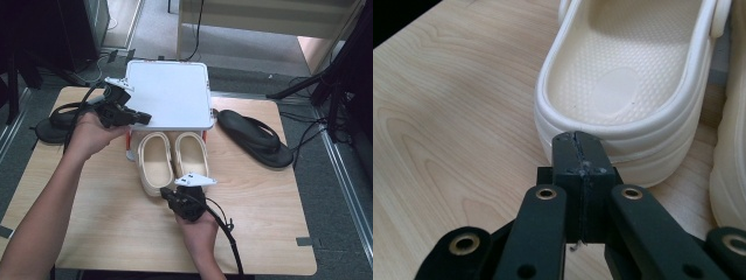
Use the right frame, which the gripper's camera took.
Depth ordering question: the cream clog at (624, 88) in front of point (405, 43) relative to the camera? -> yes
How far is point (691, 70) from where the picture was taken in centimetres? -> Roughly 10 cm.
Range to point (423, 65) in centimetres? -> I'd say 30 cm.
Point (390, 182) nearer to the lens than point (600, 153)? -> no
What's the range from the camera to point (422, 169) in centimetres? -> It's 21 cm away.
